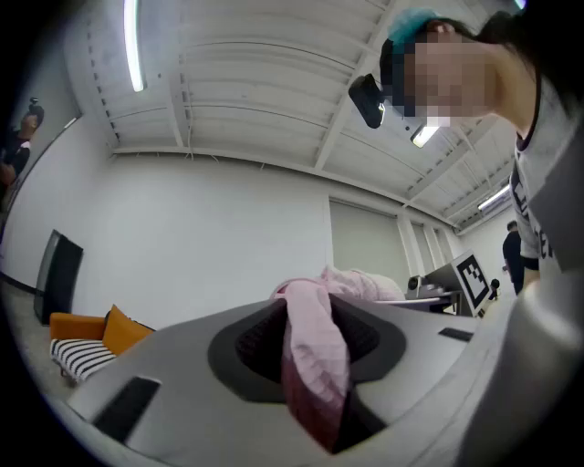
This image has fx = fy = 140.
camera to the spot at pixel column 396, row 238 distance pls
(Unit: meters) Close to 2.020 m.
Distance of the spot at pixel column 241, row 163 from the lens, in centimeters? About 174.6 cm.
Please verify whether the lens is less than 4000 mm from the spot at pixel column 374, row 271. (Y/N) Y
